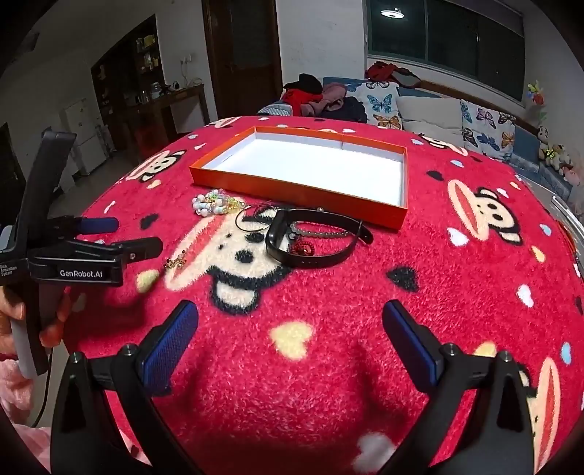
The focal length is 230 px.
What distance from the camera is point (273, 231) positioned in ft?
0.660

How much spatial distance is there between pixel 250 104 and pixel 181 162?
7.507 feet

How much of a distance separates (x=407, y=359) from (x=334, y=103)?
67.29 inches

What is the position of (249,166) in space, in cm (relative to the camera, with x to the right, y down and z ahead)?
(-7.0, -11.5, 34.2)

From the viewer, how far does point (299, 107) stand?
4.404 feet

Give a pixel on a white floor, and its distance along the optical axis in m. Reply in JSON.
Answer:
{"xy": [310, 164], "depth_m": 0.335}

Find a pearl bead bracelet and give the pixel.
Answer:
(215, 203)

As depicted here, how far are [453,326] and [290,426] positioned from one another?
0.146 meters

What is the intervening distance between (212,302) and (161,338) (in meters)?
0.106

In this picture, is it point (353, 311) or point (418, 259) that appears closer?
point (353, 311)

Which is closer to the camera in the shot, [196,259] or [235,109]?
[196,259]

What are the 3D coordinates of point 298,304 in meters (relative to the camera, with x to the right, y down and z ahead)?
(0.004, 0.052, 0.171)

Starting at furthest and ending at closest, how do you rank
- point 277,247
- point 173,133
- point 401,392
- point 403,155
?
1. point 173,133
2. point 403,155
3. point 277,247
4. point 401,392

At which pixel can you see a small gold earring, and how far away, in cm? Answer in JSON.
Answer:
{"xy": [177, 261], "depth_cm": 21.0}

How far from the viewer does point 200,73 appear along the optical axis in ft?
6.356

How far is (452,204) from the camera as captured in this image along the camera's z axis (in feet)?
0.854

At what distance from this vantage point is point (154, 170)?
402mm

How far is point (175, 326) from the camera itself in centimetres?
8.2

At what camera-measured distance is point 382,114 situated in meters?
1.443

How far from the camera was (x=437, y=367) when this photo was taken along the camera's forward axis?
0.056 meters
